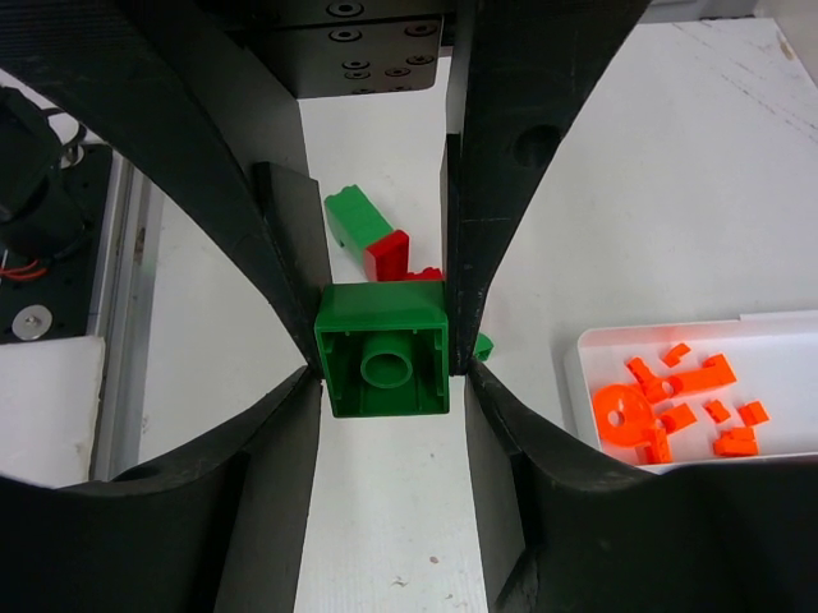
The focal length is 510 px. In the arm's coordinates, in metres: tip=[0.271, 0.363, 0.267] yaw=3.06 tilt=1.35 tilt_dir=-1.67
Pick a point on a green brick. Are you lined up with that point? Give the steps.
Green brick: at (381, 332)
Going straight down, the gripper lands at: (393, 375)
Error right in the picture ~ -0.004 m
Error up in the picture ~ 0.005 m
Picture right, in the arm's axes = (cos(yaw), sin(yaw)) = (cos(3.06), sin(3.06)) = (-0.997, 0.082)
Picture up, in the arm's axes = (-sin(yaw), cos(yaw)) = (-0.082, -0.997)
Move = error right * picture right + error up * picture up = -0.004 * (-0.997, 0.082) + 0.005 * (-0.082, -0.997) = (0.004, -0.005) m
Goal = tip + move = (0.271, 0.363) + (0.004, -0.005) = (0.275, 0.358) m
Distance to move = sqrt(0.004**2 + (-0.005)**2) = 0.006 m
Lined up (within 0.02 m)? 0.006 < 0.02, so yes
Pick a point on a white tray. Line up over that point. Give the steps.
White tray: at (771, 348)
Going straight down, the gripper lands at: (393, 375)
Error right in the picture ~ 0.318 m
Error up in the picture ~ 0.109 m
Picture right, in the arm's axes = (cos(yaw), sin(yaw)) = (cos(3.06), sin(3.06)) = (-0.997, 0.082)
Picture up, in the arm's axes = (-sin(yaw), cos(yaw)) = (-0.082, -0.997)
Move = error right * picture right + error up * picture up = 0.318 * (-0.997, 0.082) + 0.109 * (-0.082, -0.997) = (-0.326, -0.083) m
Goal = tip + move = (0.271, 0.363) + (-0.326, -0.083) = (-0.055, 0.280) m
Distance to move = sqrt((-0.326)**2 + (-0.083)**2) = 0.336 m
Lined up already (within 0.02 m)? 0.336 >= 0.02, so no
